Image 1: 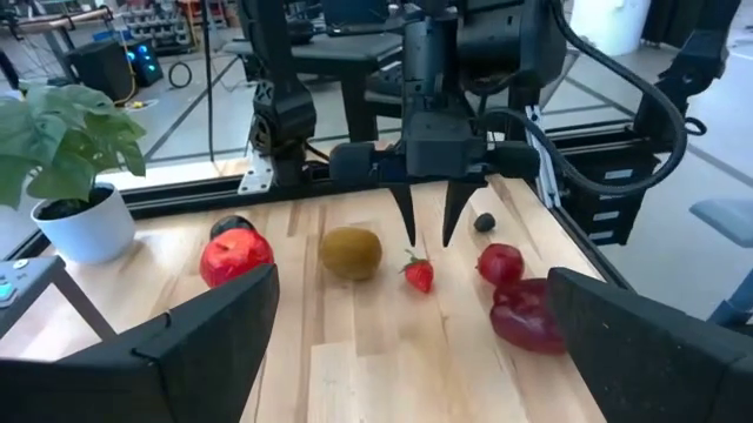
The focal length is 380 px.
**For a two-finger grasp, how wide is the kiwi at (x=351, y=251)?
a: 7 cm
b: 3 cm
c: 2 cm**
a

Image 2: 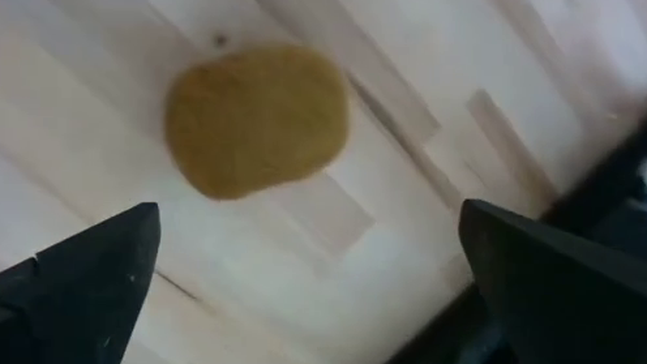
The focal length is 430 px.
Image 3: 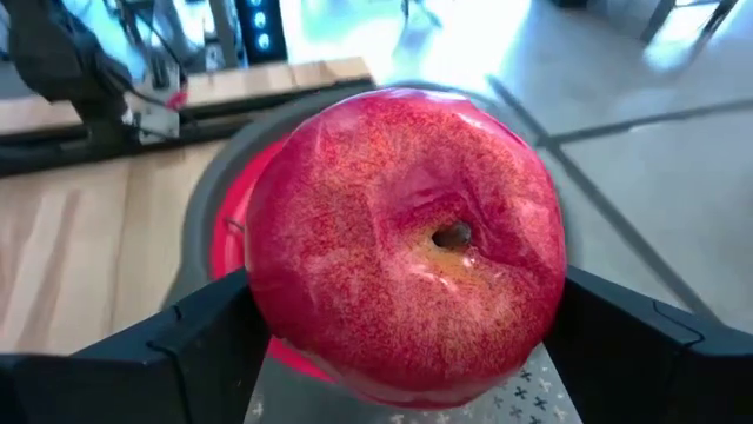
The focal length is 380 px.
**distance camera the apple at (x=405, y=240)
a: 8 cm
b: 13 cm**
a

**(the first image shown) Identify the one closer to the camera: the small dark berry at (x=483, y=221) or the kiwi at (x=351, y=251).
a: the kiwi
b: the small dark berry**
a

